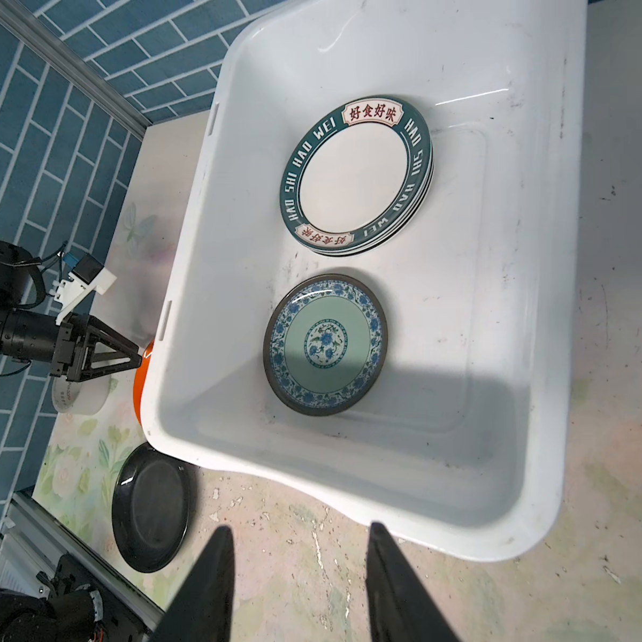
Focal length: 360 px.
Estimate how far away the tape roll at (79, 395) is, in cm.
62.2
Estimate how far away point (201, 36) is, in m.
0.548
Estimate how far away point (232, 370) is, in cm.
40.6
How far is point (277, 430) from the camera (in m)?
0.419
